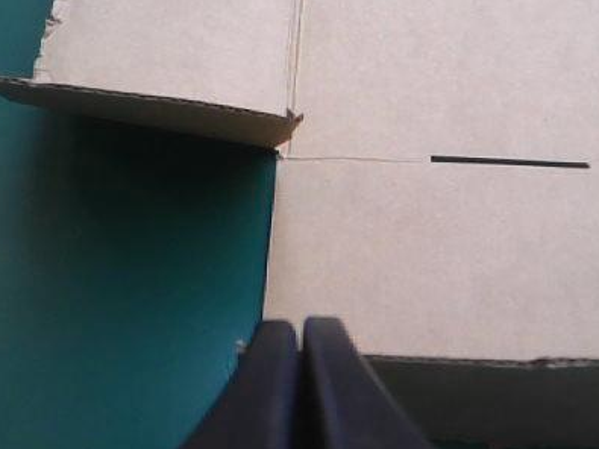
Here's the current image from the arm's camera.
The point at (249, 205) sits 0.268 m from the camera.
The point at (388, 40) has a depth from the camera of 0.306 m.
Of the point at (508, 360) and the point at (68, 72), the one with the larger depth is the point at (68, 72).
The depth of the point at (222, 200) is 0.269 m.
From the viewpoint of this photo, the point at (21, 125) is 0.285 m away.
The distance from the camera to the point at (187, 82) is 0.293 m.
